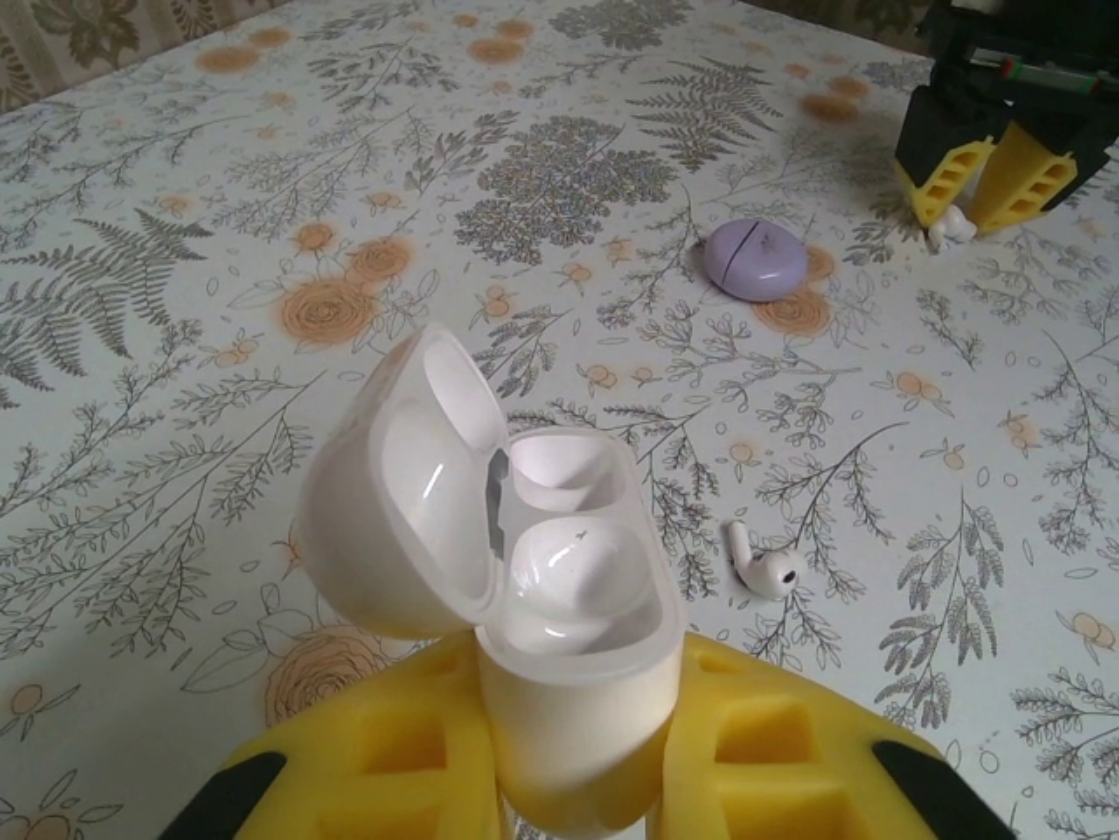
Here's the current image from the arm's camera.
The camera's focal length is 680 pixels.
If the purple disc were slid sideways to the farther side edge of the photo, which edge would it reach, right or left?
a. right b. left
b.
Which way, left or right, is the wrong direction to pan the camera to centre the purple disc?
a. left b. right
a.
Which side of the photo, top or bottom, should a crop start from so that the earbud seen at column 766, row 567 disappears before the purple disc?
a. bottom b. top
a.
When handing tools across in bottom-to-top image order, which of the earbud seen at column 766, row 567 or the purple disc passes over first?
a. the purple disc b. the earbud
b.
